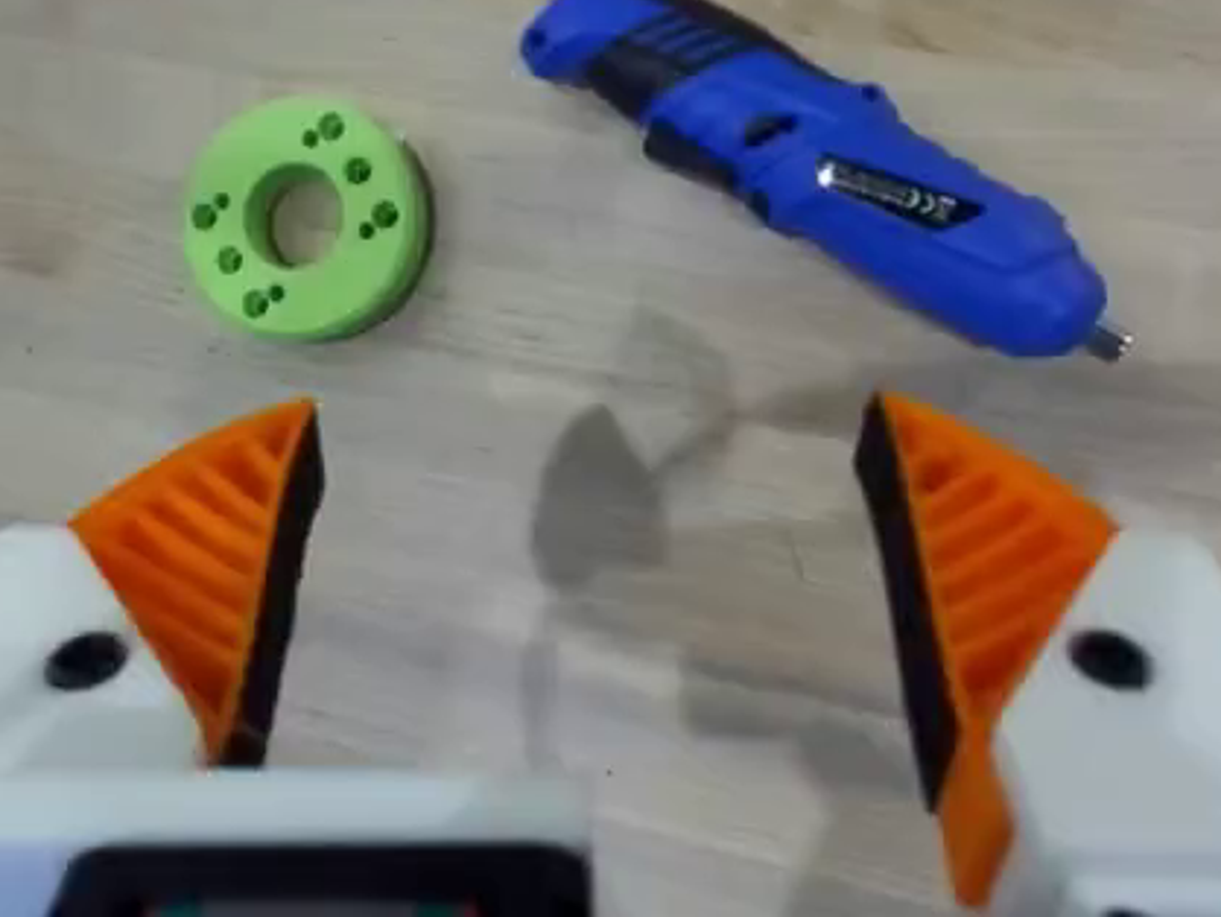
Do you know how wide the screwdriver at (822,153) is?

Approximately 5.5 cm.

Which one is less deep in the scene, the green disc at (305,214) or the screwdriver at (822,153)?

The screwdriver, it seems.

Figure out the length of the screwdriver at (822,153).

I make the screwdriver at (822,153) about 20.3 cm.

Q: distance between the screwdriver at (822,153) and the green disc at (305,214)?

It's about 19.1 cm.

